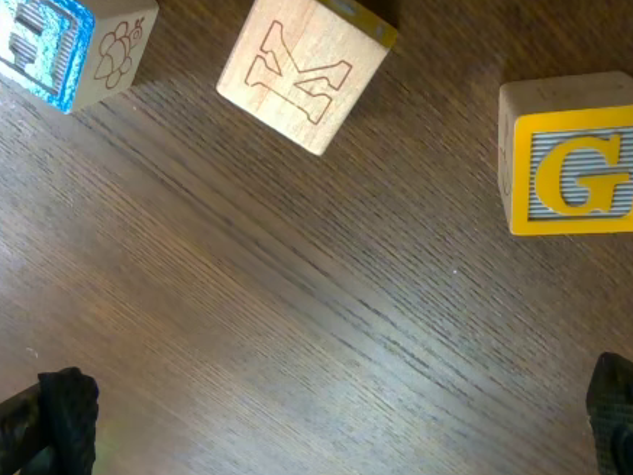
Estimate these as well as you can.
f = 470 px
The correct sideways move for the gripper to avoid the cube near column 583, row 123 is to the left.
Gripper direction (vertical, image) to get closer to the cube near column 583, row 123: up.
